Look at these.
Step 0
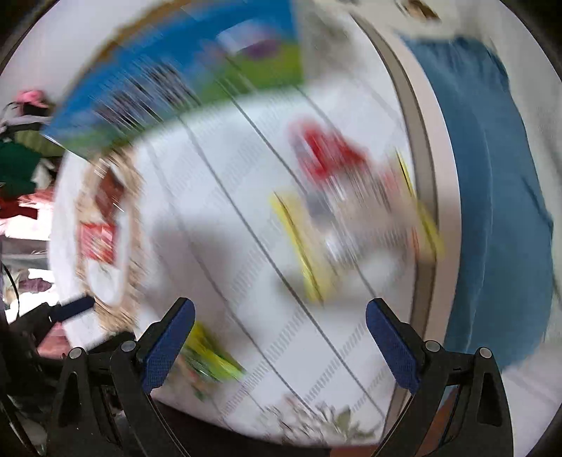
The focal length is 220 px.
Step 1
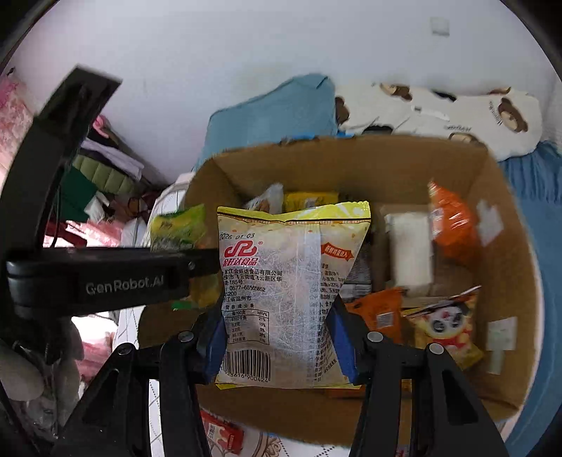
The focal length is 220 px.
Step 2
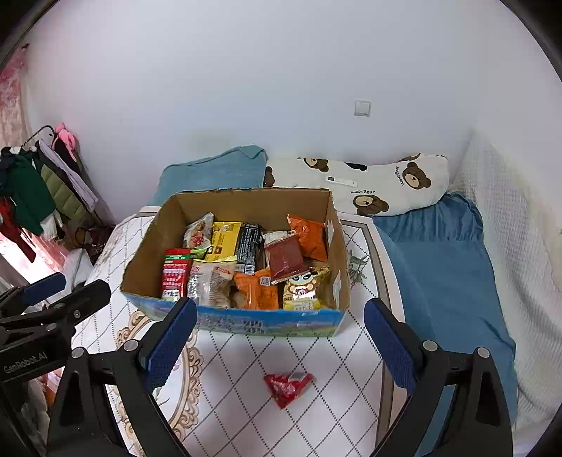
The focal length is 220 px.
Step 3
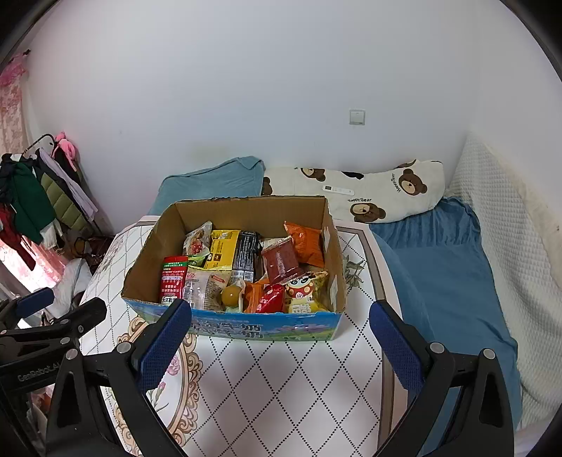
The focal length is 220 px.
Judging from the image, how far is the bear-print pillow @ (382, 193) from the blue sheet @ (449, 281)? ~53.6 centimetres
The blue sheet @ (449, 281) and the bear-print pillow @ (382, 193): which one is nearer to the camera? the blue sheet
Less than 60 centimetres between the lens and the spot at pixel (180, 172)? no
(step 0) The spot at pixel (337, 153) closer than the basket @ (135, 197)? yes
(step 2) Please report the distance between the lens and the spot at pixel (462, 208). ~86.5 centimetres
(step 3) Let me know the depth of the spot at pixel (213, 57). ~75.4 centimetres
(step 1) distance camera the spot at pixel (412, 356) ~6.2 centimetres
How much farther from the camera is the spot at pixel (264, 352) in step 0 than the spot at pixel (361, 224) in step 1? 7.7 centimetres
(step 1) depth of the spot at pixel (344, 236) ~10.6 centimetres
